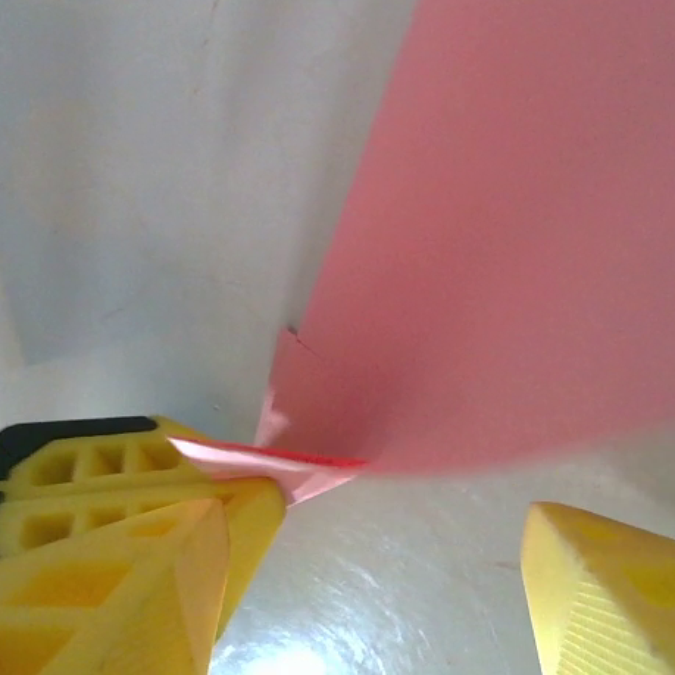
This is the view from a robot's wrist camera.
### Based on the hand-eye camera, up or down to aim at the pink paper sheet @ column 587, row 241? Tell me briefly.
It's up.

### right of the claw: the pink paper sheet @ column 587, row 241? Yes or no?
Yes.

